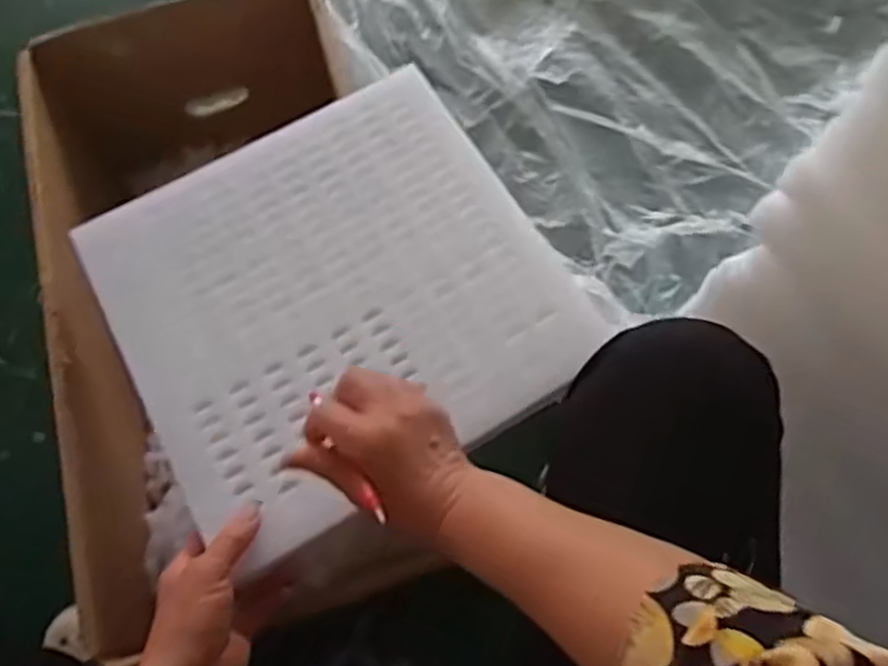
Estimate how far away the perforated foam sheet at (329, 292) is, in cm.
63.5
